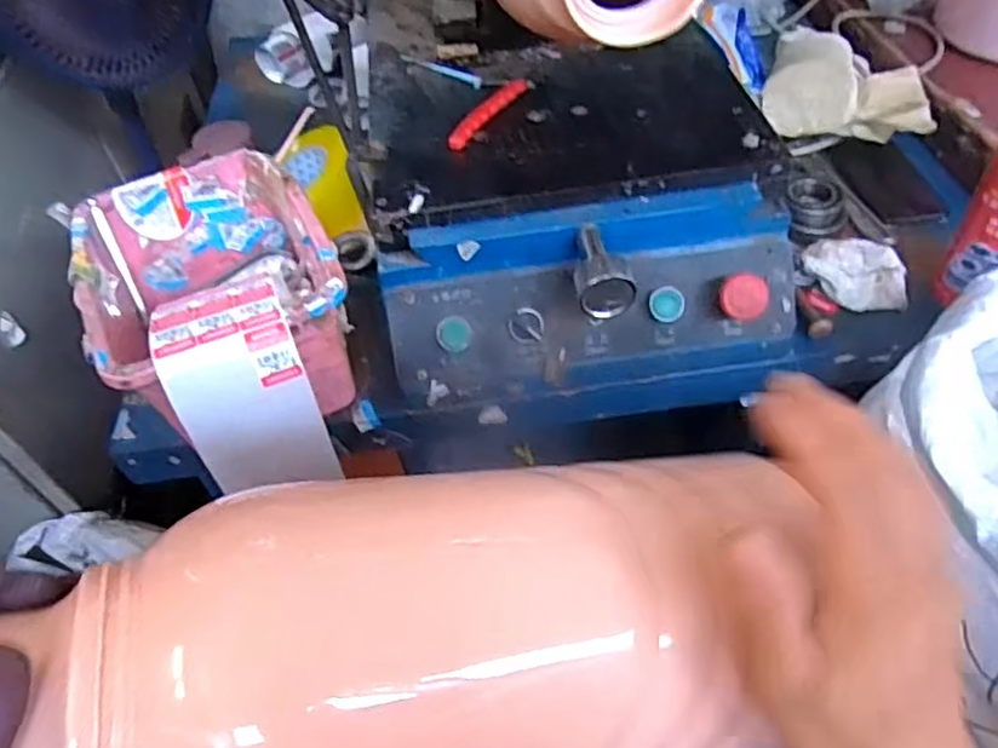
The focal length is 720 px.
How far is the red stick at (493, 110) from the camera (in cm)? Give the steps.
Opposite edges: (449, 148), (523, 79)
Real span: about 8.4 cm
Span in the image = sqrt((523 - 449)^2 + (148 - 79)^2) = 101 px
Distance = focal length * real span / span in the image = 720 * 8.4 / 101 = 59.9 cm
